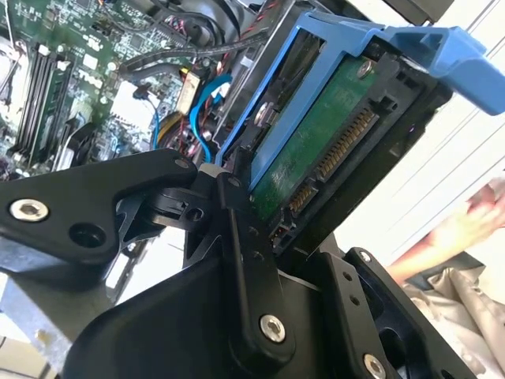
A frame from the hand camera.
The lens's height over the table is 35 cm.
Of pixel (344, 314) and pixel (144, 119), pixel (144, 119) is lower.
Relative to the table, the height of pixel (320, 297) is 29 cm.
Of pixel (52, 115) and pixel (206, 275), pixel (206, 275) is higher.
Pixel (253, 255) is 29 cm above the table.
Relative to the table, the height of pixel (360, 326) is 30 cm.
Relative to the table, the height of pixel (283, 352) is 32 cm.
